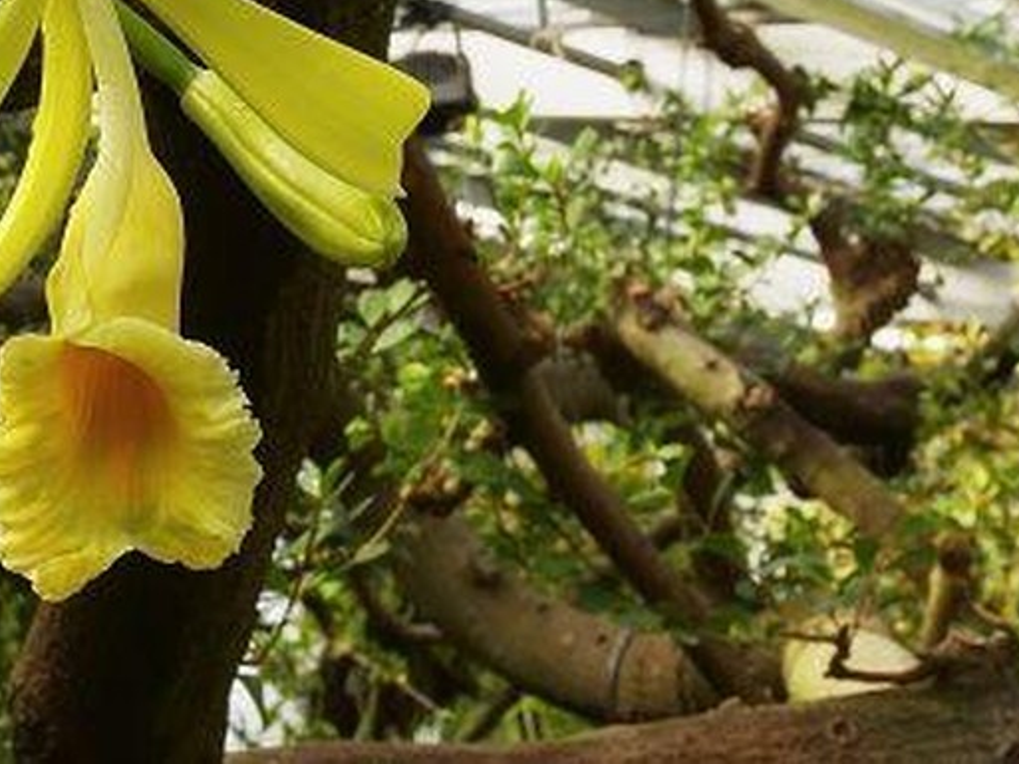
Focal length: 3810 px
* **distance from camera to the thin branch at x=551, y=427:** 114.8 centimetres
